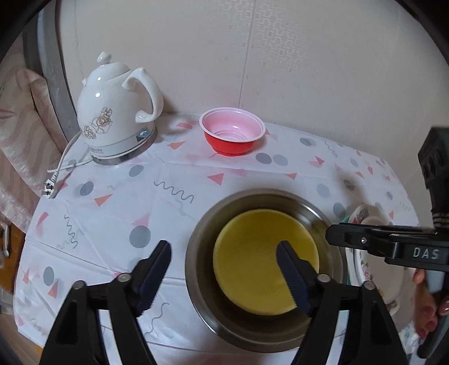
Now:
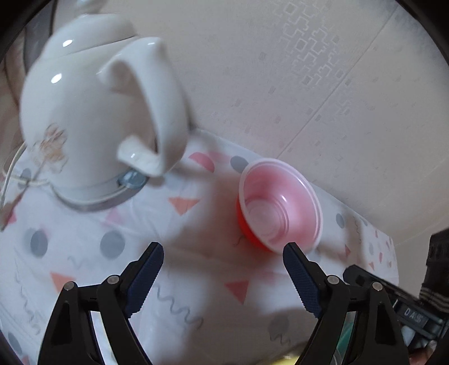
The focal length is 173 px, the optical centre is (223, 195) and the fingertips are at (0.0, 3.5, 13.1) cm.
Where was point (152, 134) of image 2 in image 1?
[150, 107]
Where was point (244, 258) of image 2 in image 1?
[218, 162]
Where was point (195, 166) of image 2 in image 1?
[180, 128]
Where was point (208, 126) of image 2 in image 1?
[184, 109]
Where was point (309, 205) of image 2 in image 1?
[254, 123]
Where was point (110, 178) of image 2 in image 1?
[133, 134]
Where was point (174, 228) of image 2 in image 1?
[172, 156]
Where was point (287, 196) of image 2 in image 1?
[239, 125]
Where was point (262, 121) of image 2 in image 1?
[213, 93]
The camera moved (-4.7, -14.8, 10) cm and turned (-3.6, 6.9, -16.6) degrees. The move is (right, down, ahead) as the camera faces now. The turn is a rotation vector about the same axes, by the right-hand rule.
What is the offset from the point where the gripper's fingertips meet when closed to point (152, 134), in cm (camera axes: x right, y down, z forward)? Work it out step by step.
Match in image 1: (150, 107)
Lens distortion: too large to triangulate
Estimated depth ≈ 13.1 cm
Right of the camera ≈ -6.0 cm
Down from the camera ≈ -5.1 cm
From the fingertips = (right, down, depth) - fingertips = (-6.0, -5.1, 13.1) - (0.0, 3.5, 13.1) = (-6.0, -8.6, 0.0) cm
Between the fingers? no
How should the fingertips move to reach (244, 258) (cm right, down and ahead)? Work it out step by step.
Match in image 1: (218, 162)
Lens distortion: small
Corrected for the turn = (218, 162) rotated by (3.6, -6.9, 16.6) degrees = (209, 147)
Shift in y = 147 - 258 = -111 px
Pixels from centre = 147 - 195 = -48 px
Depth = (focal length × move down - pixels from centre × move ahead) / shift = (173 × (-14.8) - (-48) × 10) / (-111) = (-2560.4 - (-480)) / (-111) = -2080.4 / (-111) = 18.7 cm
Right of the camera ≈ 2.3 cm
Down from the camera ≈ 7.1 cm
From the fingertips = (right, down, depth) - fingertips = (2.3, 7.1, 18.7) - (0.0, 3.5, 13.1) = (2.3, 3.6, 5.6) cm
Between the fingers? no
